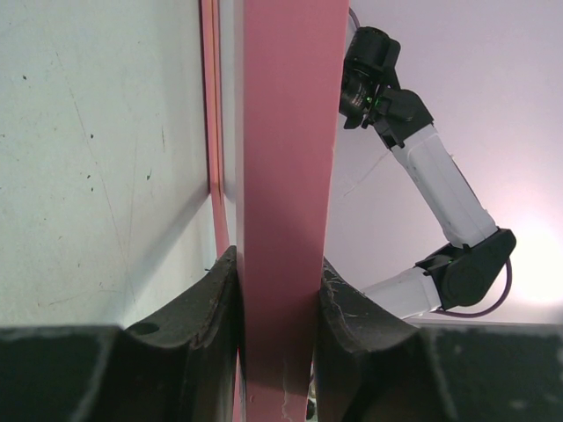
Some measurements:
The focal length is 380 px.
<question>Work out how far point [141, 373] is from the camera's viewpoint. In cm, please.</question>
<answer>4.3 cm</answer>
<question>Work out how far point [126, 72] is from the camera's viewpoint. In cm, please.</question>
<answer>24.6 cm</answer>
<question>Work out how far point [113, 316] is from the camera's viewpoint. In cm, please.</question>
<answer>24.6 cm</answer>
<question>Work out how far point [207, 37] is from the camera's viewpoint. In cm, please.</question>
<answer>45.2 cm</answer>
